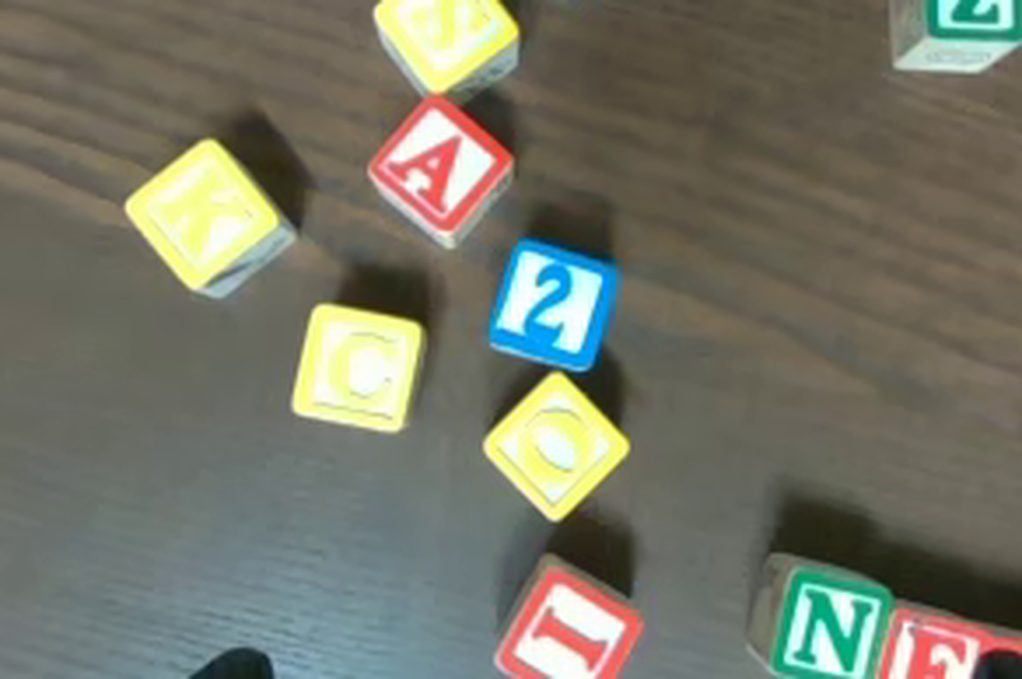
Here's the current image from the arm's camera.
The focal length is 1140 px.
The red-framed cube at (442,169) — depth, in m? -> 0.309
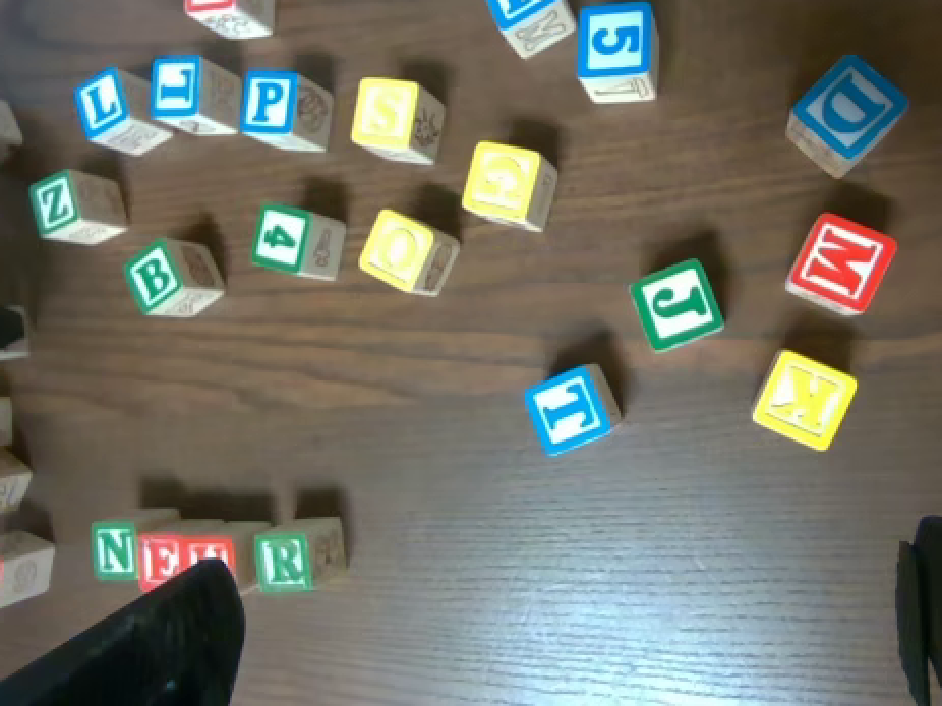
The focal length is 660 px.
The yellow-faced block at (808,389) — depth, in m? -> 0.250
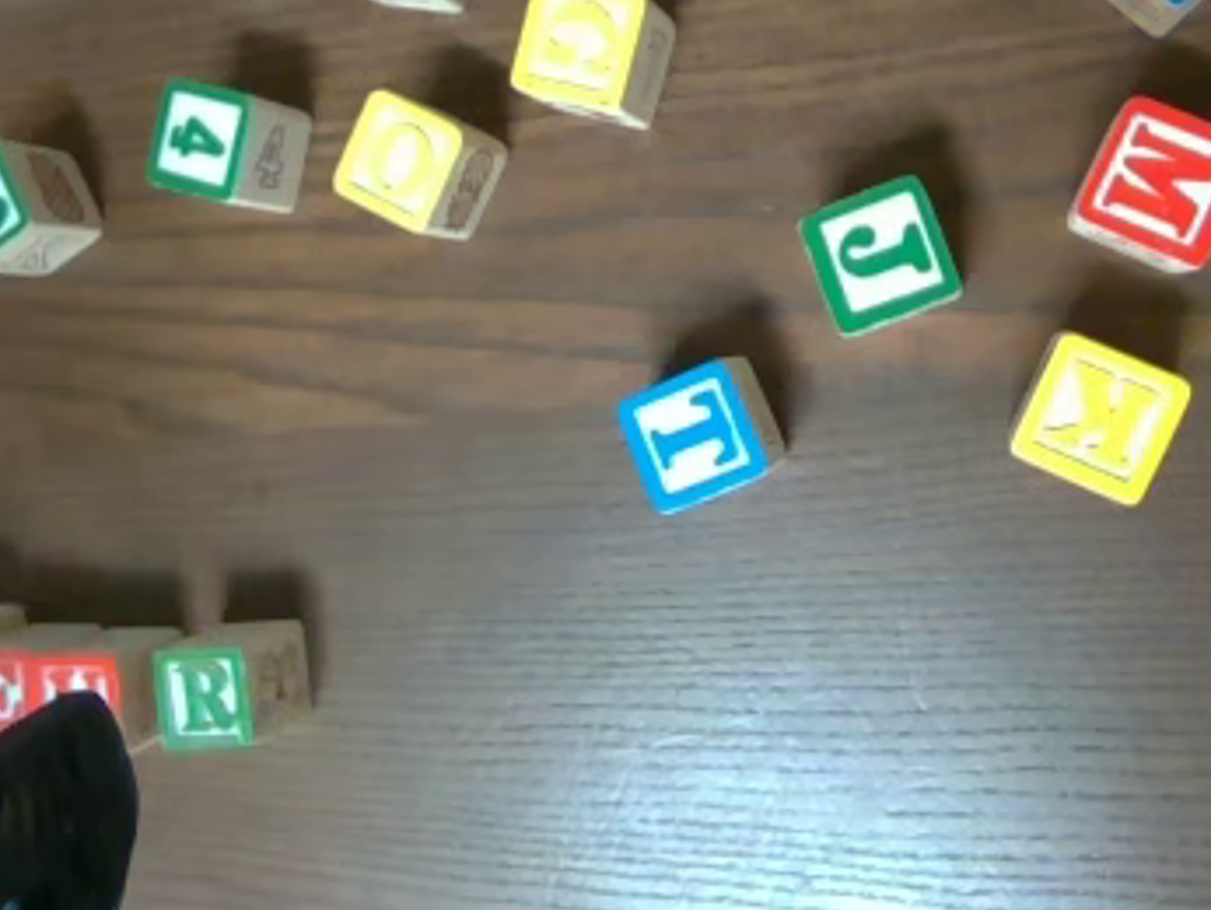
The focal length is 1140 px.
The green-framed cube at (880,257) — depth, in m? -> 0.264
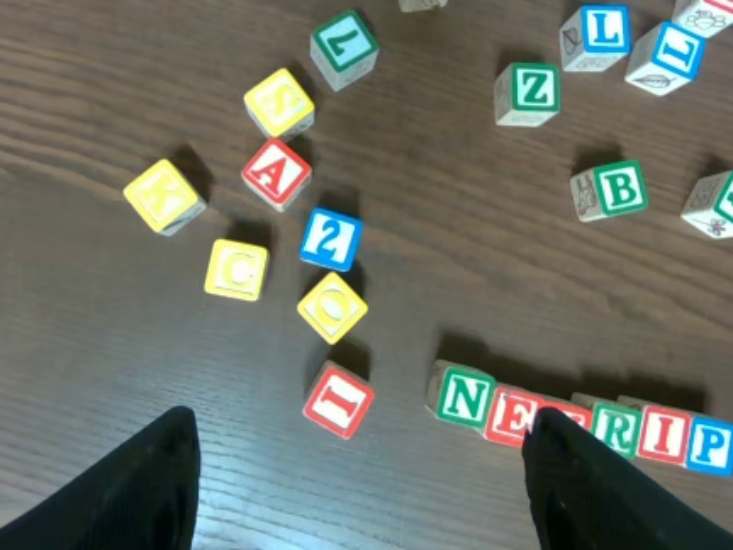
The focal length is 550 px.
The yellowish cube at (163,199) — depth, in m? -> 0.302
